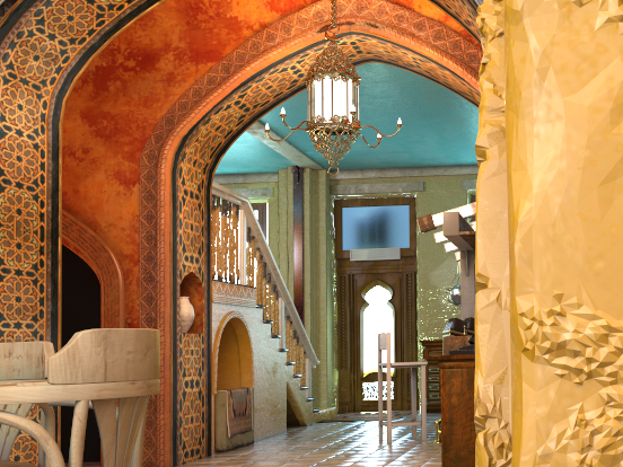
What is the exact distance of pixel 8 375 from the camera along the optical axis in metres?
4.61

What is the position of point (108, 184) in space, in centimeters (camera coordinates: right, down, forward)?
(-198, -47, 1063)

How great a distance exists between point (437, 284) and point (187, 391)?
7.66 metres

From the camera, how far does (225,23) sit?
10465mm

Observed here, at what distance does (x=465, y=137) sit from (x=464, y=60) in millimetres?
5474

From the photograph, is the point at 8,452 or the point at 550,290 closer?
the point at 550,290

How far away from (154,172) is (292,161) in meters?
6.80

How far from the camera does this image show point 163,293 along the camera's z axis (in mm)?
10259

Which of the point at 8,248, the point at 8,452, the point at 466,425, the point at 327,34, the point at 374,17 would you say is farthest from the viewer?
the point at 374,17

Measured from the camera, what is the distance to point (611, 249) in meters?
0.58

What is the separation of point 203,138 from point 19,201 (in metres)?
3.30

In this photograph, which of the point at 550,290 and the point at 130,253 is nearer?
the point at 550,290

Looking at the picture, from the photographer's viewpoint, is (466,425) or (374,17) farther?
(374,17)

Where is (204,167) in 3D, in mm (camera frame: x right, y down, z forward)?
(-1130, -712, 11312)

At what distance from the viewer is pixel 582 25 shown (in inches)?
23.6

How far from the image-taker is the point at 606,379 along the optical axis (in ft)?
1.86

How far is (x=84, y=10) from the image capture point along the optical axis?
7.96 metres

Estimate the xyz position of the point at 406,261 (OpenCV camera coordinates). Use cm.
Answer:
(174, 50, 1785)

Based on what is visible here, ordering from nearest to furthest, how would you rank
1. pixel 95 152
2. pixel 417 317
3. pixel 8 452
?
1. pixel 8 452
2. pixel 95 152
3. pixel 417 317

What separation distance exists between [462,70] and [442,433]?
453 cm

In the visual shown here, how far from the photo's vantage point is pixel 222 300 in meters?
11.7

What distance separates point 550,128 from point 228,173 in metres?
18.0

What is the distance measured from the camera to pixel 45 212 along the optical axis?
8201 millimetres
